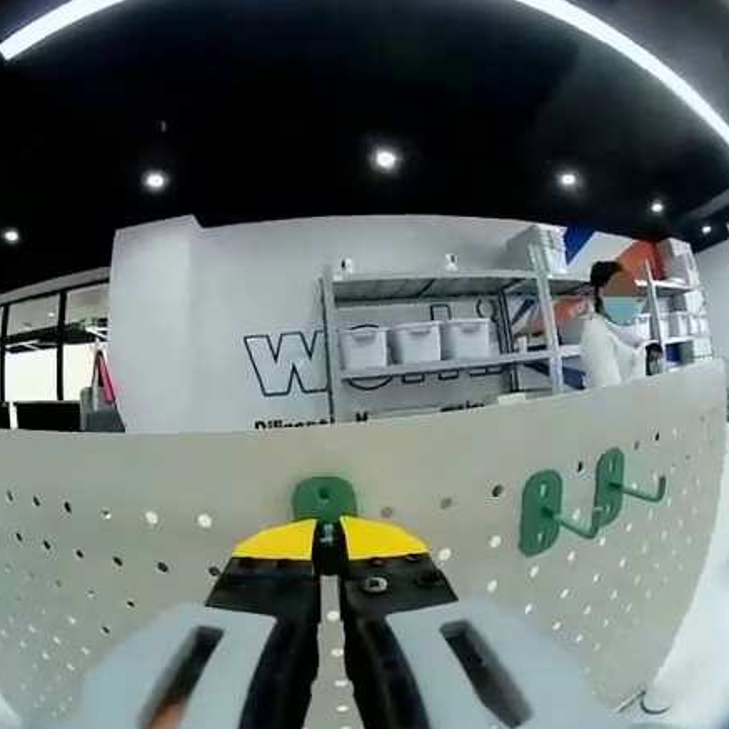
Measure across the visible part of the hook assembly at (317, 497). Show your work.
Physical size ≈ 2.5 cm
Opposite edges: (292, 497), (356, 497)
Size in pixels = 356 - 292 = 64 px
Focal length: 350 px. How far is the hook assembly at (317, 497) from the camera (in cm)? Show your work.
Distance from the camera = focal length × physical size / size in pixels = 350 × 2.5 / 64 = 13.7 cm
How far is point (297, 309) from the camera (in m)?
2.62
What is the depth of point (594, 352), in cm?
114.4
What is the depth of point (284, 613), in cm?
6.5
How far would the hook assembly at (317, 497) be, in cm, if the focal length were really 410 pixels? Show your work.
Distance from the camera = focal length × physical size / size in pixels = 410 × 2.5 / 64 = 16.0 cm
